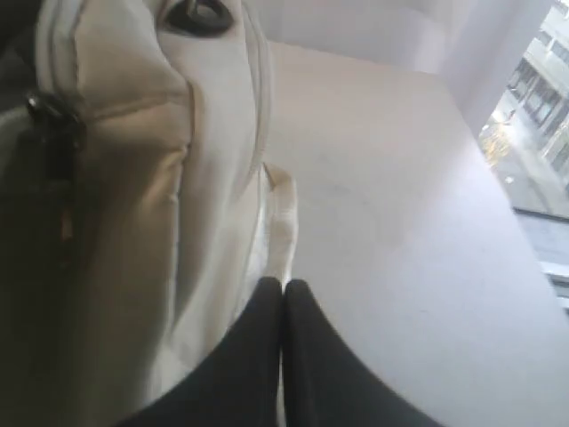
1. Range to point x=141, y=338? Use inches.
5.6 in
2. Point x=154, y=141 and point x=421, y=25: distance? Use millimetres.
701 mm
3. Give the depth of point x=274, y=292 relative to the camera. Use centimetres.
10.5 cm
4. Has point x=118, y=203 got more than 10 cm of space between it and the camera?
yes
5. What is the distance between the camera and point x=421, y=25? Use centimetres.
72.3 cm
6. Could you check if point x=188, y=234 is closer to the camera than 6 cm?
no
